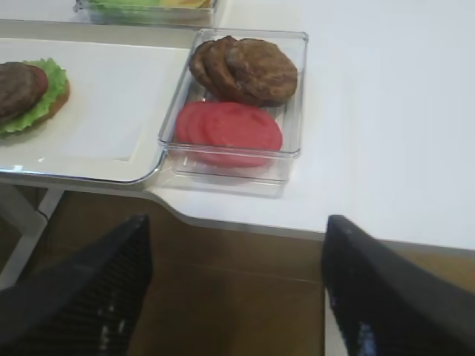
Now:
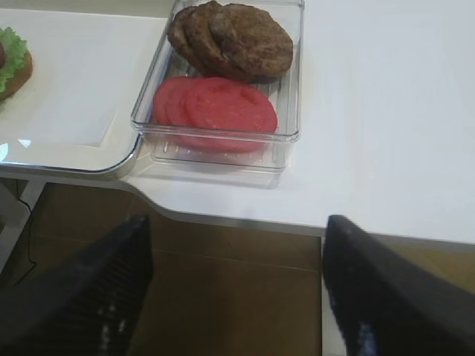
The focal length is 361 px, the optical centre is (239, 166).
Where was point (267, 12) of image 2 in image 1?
[275, 45]
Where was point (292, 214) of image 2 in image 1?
[294, 221]
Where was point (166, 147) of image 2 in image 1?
[186, 162]
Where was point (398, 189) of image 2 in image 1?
[388, 201]
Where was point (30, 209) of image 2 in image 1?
[47, 220]
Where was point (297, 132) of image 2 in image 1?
[299, 149]
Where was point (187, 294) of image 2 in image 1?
[195, 304]
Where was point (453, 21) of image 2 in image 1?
[442, 52]
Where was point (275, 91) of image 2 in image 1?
[281, 113]
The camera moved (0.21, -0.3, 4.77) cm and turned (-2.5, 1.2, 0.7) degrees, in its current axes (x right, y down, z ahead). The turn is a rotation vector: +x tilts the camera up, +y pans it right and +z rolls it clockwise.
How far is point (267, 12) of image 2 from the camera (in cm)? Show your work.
In image 1: (275, 45)
Lens distortion: small
Without the rotation = (275, 45) rotated by (2.5, -1.2, -0.7) degrees = (266, 27)
Parallax in y = 27 - 12 = 15 px
Pixels from centre = 27 - 166 = -139 px
Depth = (focal length * move down - pixels from centre * move ahead) / parallax = (361 * (-0.3) - (-139) * 4.77) / 15 = (-108.3 - (-663.03)) / 15 = 554.73 / 15 = 37.0 cm
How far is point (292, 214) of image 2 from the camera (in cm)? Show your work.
In image 1: (294, 221)
Lens distortion: small
Without the rotation = (294, 221) rotated by (2.5, -1.2, -0.7) degrees = (287, 204)
Parallax in y = 204 - 214 = -10 px
Pixels from centre = 204 - 166 = 38 px
Depth = (focal length * move down - pixels from centre * move ahead) / parallax = (361 * (-0.3) - 38 * 4.77) / (-10) = (-108.3 - 181.26) / (-10) = -289.56 / (-10) = 29.0 cm
